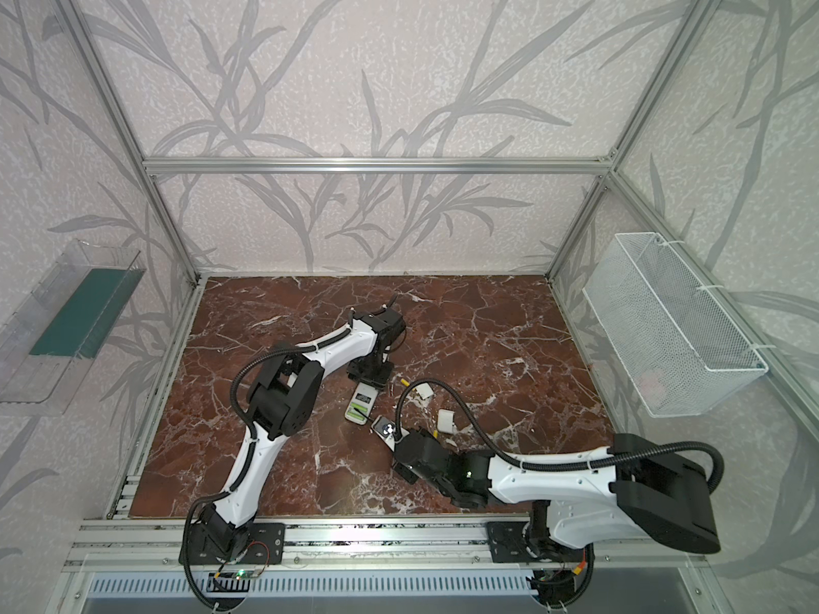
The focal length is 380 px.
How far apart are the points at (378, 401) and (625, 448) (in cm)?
57.5
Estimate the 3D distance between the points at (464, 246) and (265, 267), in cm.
66.1
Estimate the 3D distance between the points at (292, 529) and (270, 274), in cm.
77.8
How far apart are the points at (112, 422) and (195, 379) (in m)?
0.202
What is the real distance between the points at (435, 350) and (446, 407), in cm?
17.1
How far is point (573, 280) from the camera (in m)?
1.198
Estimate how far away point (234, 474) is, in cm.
63.2
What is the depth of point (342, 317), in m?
1.142
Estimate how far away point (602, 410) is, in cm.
95.2
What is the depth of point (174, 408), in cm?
95.4
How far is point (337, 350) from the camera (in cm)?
64.6
